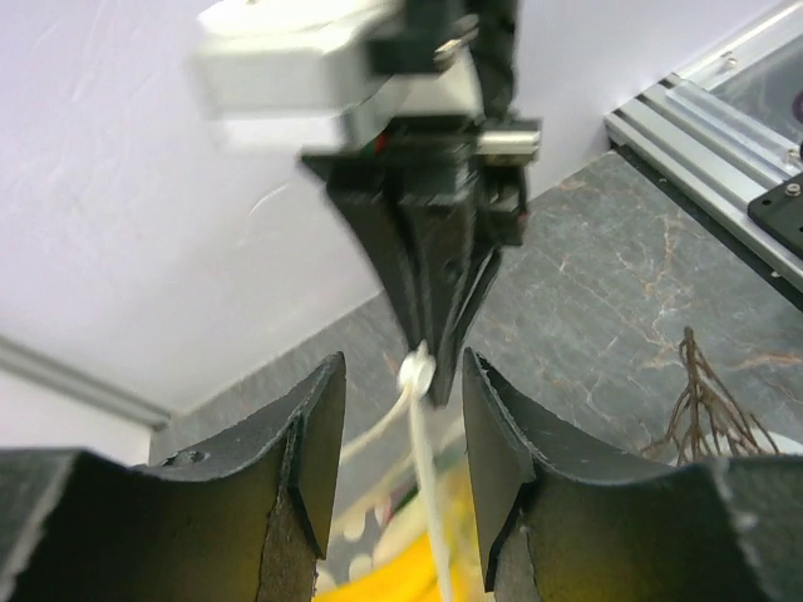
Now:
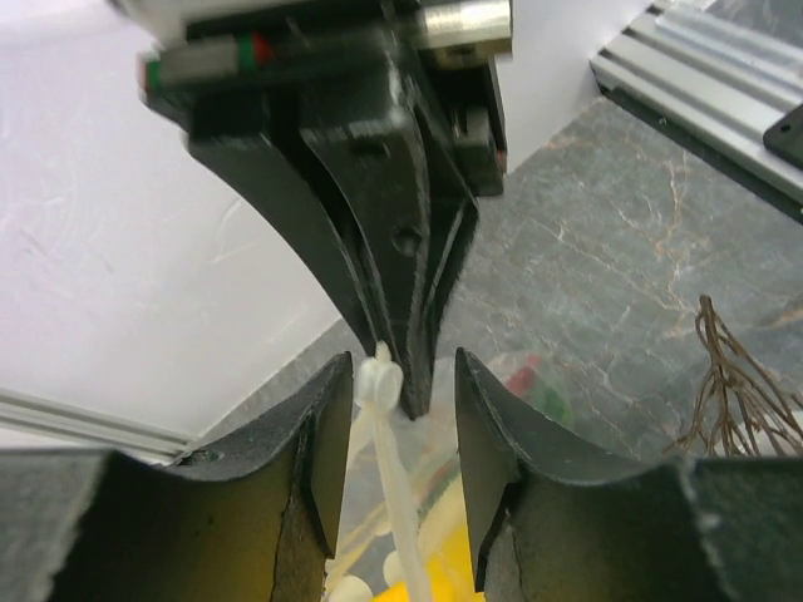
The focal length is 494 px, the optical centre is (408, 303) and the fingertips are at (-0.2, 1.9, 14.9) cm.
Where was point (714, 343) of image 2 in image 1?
[693, 366]
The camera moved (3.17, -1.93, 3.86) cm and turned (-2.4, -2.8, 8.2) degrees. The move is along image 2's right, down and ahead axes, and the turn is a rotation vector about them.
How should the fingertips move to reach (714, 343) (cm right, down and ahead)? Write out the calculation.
Match in image 1: (693, 366)
Lens distortion: small
Without the rotation = (693, 366) rotated by (2.4, 2.8, -8.2) degrees = (730, 303)
Parallax in y = 303 - 343 = -40 px
Pixels from centre = 303 - 303 = 0 px
Depth = (focal length * move down - pixels from centre * move ahead) / parallax = (494 * (-1.93) - 0 * 3.86) / (-40) = (-953.42 - 0) / (-40) = -953.42 / (-40) = 23.8 cm
Right of the camera: about 14.9 cm
Down from the camera: about 1.9 cm
From the fingertips = (right, down, depth) - fingertips = (14.9, 1.9, 23.8) - (-0.2, 1.9, 14.9) = (15.1, 0.0, 8.9) cm
Between the fingers? no
